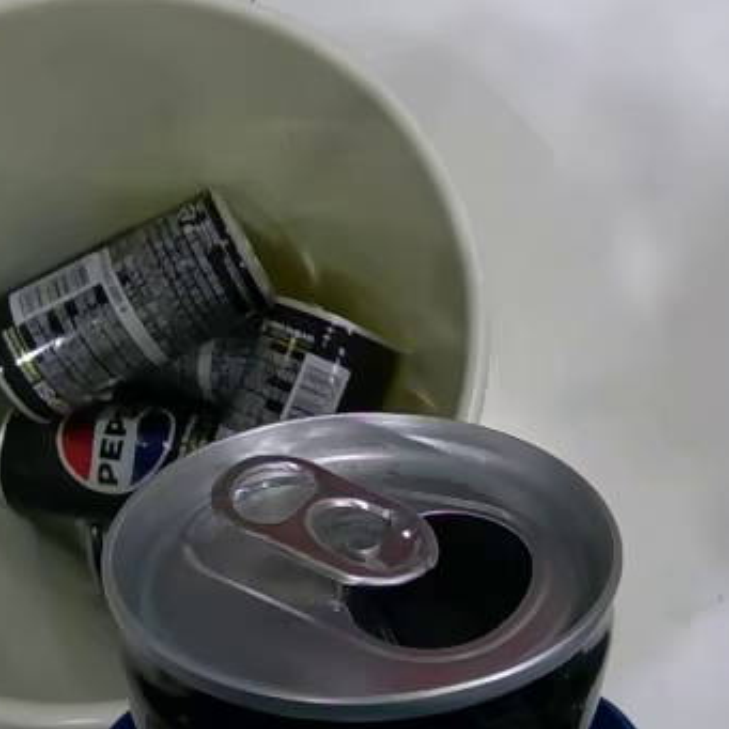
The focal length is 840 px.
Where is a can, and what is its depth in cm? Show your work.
Position in the image: (71, 334)
Edge pixels: (90, 249), (148, 365)
Size in pixels = sqrt((148 - 90)**2 + (365 - 249)**2) = 130 px
Physical size ~ 4.8 cm
Distance from the camera = focal length * physical size / size in pixels = 840 * 4.8 / 130 = 31.0 cm
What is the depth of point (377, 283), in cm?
30.2
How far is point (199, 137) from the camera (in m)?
0.301
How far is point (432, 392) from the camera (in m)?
0.257
